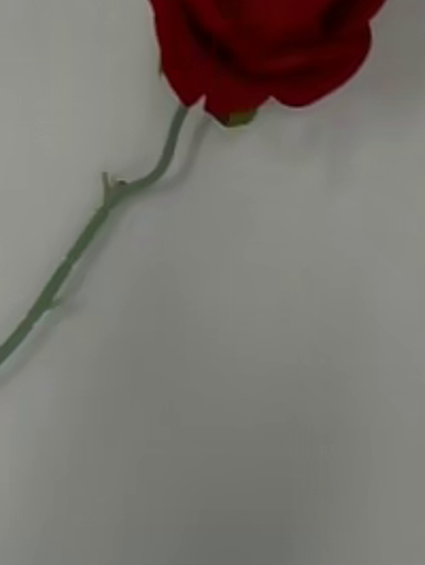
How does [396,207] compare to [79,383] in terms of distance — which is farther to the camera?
[79,383]

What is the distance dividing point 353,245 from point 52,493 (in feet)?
0.62

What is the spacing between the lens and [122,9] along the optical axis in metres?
0.34

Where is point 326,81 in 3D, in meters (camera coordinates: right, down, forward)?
(0.041, -0.072, 0.299)

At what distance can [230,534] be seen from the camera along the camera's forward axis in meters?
0.36

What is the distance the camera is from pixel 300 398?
34.0cm

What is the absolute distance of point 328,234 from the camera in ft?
1.06

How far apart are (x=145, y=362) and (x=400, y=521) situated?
0.413 feet

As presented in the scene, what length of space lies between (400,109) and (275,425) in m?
0.14

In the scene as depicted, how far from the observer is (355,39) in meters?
0.28

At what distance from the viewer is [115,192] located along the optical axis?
0.35 metres

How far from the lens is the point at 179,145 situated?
34.3 centimetres

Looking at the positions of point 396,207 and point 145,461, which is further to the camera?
point 145,461

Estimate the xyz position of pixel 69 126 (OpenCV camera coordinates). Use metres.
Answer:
(-0.061, -0.067, 0.361)

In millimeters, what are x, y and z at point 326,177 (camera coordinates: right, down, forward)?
(44, -40, 321)

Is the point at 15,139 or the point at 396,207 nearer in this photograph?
the point at 396,207

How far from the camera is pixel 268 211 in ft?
1.09

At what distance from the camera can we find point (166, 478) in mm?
371

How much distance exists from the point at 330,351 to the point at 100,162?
12.5cm

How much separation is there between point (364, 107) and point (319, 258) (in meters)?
0.06

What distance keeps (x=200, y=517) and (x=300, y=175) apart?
0.16 metres
